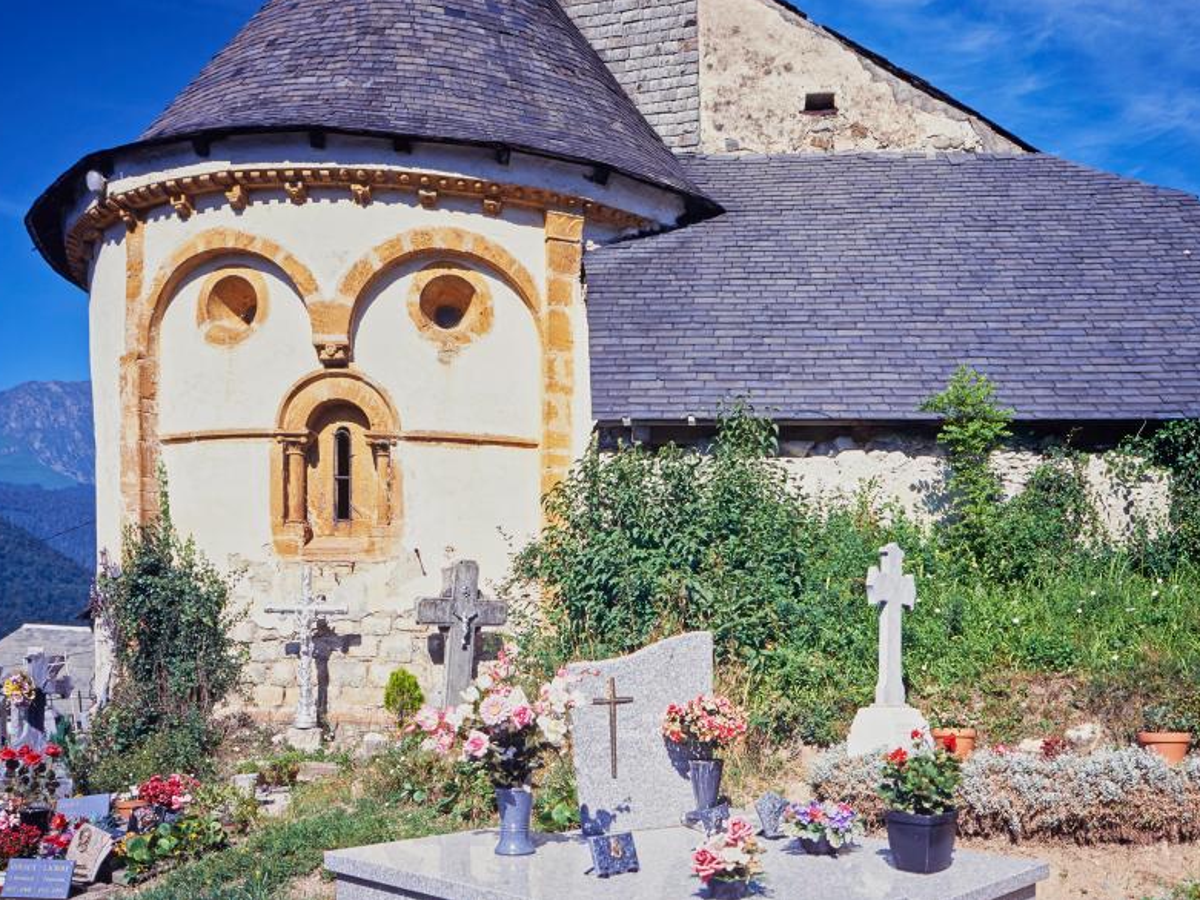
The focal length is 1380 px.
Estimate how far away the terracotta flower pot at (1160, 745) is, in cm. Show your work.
Edges: (1136, 739), (1191, 741)
Real size ≈ 36.6 cm
Size in the image = √((1191 − 1136)² + (741 − 739)²) = 55 px
Depth = focal length × real size ÷ size in the image = 1380 × 36.6 ÷ 55 = 918.3 cm
